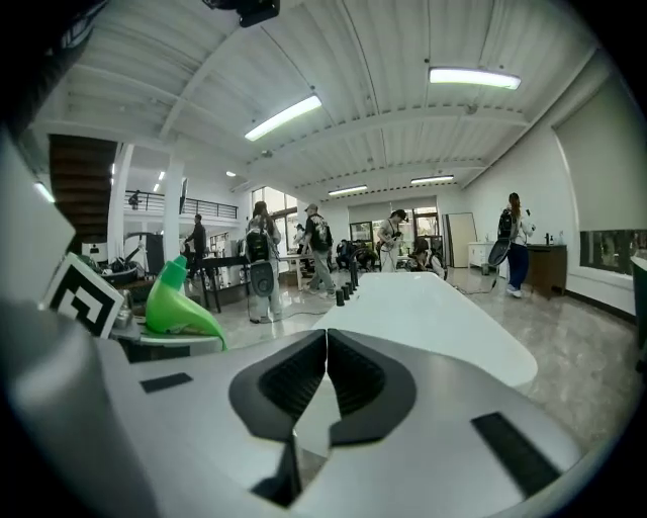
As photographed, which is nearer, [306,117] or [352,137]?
[306,117]

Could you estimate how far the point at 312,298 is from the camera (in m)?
2.69

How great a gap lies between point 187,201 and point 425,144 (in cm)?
987.3

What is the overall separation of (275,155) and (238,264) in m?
2.20

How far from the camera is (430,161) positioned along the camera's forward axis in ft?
9.61

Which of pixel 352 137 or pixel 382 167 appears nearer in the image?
pixel 352 137

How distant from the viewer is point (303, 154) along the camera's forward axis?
2837mm

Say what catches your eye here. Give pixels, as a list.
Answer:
- bottle (176, 304)

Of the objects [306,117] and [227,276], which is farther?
[227,276]

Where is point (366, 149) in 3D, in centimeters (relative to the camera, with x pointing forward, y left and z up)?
(271.0, -84.8, 218.4)

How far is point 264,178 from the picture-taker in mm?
3442

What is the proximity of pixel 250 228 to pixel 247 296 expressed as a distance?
174.8cm

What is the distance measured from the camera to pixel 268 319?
6.274 ft

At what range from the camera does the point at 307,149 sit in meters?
2.45

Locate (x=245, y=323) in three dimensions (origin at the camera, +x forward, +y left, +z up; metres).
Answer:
(1.769, 1.044, -0.884)

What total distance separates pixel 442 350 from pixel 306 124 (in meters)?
2.96

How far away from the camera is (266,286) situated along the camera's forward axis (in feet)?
6.26

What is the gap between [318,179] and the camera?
415.1 cm
